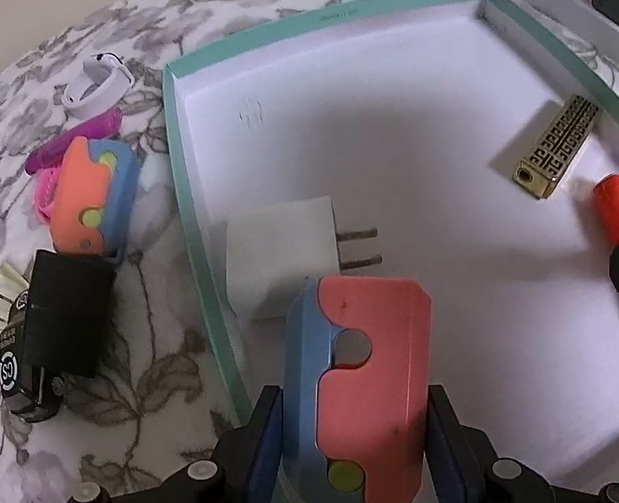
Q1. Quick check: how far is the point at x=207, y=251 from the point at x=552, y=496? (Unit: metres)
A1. 0.15 m

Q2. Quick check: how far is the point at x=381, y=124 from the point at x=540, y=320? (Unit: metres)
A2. 0.12 m

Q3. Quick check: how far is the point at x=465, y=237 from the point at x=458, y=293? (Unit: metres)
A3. 0.03 m

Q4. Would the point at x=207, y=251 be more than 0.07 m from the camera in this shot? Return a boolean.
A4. True

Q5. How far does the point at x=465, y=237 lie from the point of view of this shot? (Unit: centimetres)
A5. 16 cm

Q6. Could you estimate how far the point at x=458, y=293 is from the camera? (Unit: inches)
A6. 6 in

